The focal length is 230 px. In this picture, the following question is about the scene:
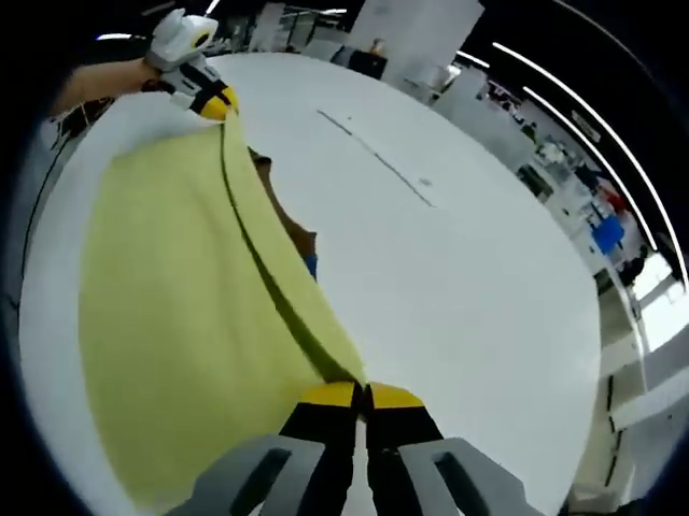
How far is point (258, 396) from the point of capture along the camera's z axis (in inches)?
3.91

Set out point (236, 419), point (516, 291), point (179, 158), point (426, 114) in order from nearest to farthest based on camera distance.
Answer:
point (236, 419) < point (179, 158) < point (516, 291) < point (426, 114)

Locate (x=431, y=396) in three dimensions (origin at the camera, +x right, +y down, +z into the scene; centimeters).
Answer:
(4.9, 8.0, 13.3)

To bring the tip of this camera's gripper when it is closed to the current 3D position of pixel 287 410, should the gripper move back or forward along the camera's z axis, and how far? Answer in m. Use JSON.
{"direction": "back", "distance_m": 0.028}

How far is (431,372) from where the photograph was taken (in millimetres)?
142

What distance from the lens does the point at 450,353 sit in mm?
155

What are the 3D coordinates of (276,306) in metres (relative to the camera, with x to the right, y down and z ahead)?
(-0.048, 0.018, 0.127)

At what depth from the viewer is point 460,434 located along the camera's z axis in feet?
0.40

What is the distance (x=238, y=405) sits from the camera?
93mm

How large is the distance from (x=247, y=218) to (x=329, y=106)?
0.35 m

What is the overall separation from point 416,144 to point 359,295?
0.34 metres

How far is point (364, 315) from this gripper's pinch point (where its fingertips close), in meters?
0.04

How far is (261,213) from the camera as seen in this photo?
15.1 centimetres

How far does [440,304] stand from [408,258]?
1.88 inches

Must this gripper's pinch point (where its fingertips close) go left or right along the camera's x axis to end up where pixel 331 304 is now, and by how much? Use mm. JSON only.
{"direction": "left", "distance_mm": 28}

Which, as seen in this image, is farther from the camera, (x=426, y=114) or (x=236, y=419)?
(x=426, y=114)

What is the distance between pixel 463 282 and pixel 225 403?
0.688 feet

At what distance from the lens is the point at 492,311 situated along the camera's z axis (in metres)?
0.19

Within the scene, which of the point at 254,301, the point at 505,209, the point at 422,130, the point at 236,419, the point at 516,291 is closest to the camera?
the point at 236,419

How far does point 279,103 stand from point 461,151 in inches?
16.36

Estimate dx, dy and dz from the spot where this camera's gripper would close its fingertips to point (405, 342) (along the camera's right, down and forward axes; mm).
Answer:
(21, -11, 21)

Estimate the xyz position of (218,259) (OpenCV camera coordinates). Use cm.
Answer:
(-9.0, -1.1, 12.8)

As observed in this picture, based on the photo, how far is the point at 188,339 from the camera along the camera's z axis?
9.9cm

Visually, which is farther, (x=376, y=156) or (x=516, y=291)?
(x=376, y=156)

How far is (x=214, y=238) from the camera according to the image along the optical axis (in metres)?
0.13

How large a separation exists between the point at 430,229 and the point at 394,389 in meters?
0.17

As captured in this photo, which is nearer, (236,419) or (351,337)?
(236,419)
